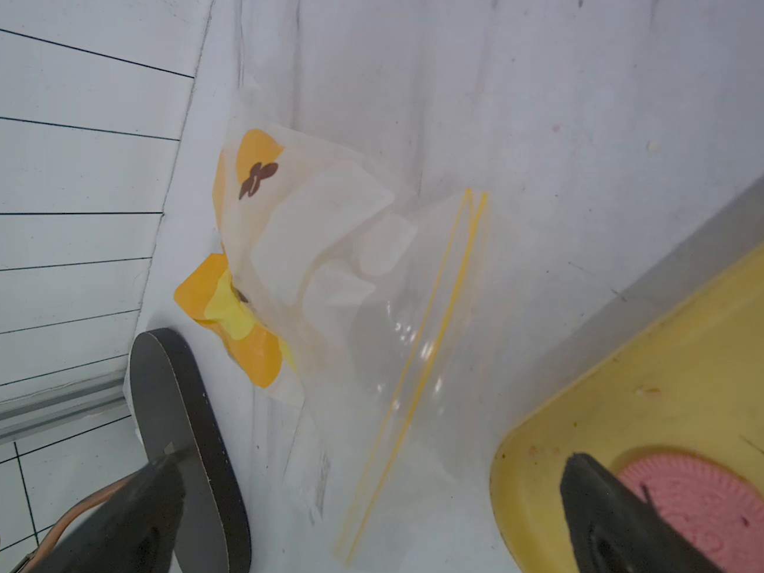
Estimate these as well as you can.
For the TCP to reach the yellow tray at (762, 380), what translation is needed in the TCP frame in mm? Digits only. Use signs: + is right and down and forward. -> 106, -12, 16
